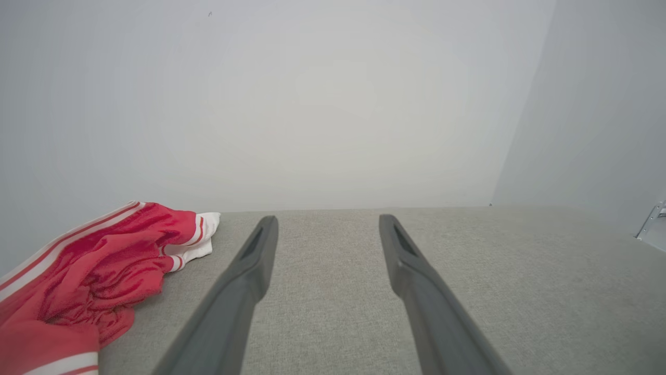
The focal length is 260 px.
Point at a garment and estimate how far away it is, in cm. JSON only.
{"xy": [73, 290], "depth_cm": 19.1}
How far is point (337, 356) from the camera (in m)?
0.220
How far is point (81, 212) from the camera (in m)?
0.541
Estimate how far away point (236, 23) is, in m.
0.468
